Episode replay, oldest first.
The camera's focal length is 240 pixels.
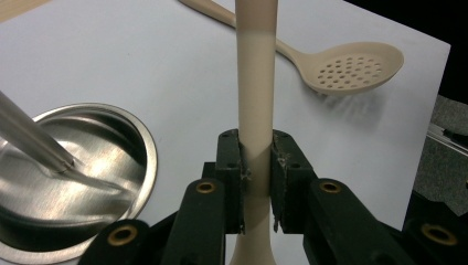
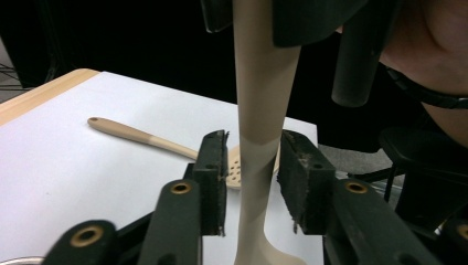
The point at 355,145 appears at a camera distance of 1.127 metres.
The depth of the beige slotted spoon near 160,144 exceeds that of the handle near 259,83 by 0.310 metres.
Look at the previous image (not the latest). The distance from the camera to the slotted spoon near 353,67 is 0.274 metres.
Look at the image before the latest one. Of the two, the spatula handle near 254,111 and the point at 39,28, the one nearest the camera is the spatula handle near 254,111.
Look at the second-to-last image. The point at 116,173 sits 0.212 metres from the camera.
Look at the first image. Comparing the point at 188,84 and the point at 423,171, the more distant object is the point at 423,171.
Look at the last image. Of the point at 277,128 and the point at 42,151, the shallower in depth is the point at 277,128.
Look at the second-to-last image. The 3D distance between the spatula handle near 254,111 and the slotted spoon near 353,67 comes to 0.239 metres.
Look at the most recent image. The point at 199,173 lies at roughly 0.076 metres from the camera.
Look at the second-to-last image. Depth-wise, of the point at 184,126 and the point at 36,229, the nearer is the point at 36,229.
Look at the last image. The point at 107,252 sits 0.053 metres from the camera.
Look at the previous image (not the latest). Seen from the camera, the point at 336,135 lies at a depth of 0.265 metres.
